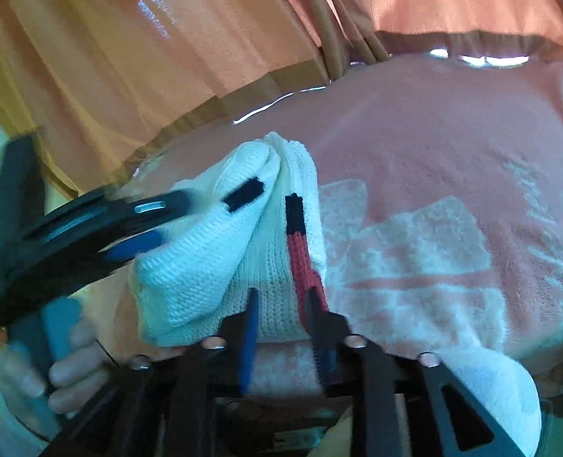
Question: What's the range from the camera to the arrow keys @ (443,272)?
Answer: Not in view

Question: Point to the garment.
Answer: (214,246)

